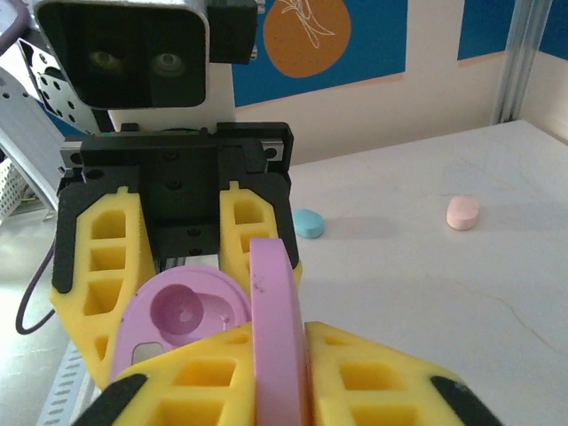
The depth of the pink oval case seen at column 461, row 214 is fifty centimetres.
The camera's distance to the light blue oval case seen at column 308, row 223 comes out to fifty-four centimetres.
In this image, the depth of point column 268, row 333 is roughly seven centimetres.
